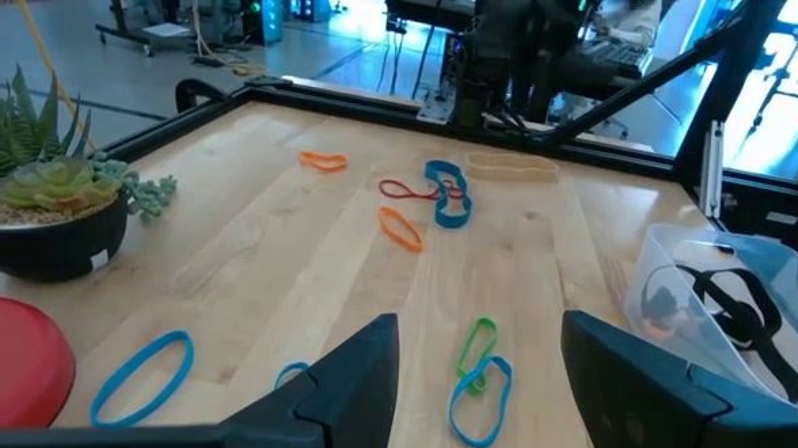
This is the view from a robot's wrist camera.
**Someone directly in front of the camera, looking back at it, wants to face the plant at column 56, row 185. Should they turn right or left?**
Right

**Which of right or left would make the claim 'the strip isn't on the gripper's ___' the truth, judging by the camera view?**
Right

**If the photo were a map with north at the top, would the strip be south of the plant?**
Yes

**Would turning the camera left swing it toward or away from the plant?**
Toward

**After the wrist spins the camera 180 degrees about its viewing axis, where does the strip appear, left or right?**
Right

